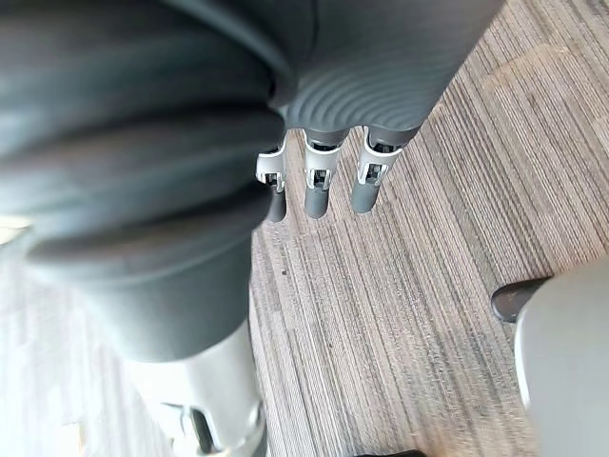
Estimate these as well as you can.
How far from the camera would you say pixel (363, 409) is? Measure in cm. 54.2 cm
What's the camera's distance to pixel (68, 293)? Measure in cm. 94.4 cm
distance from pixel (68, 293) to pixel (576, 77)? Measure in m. 1.382 m
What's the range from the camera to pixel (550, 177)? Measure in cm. 46.4 cm
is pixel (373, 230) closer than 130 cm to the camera yep
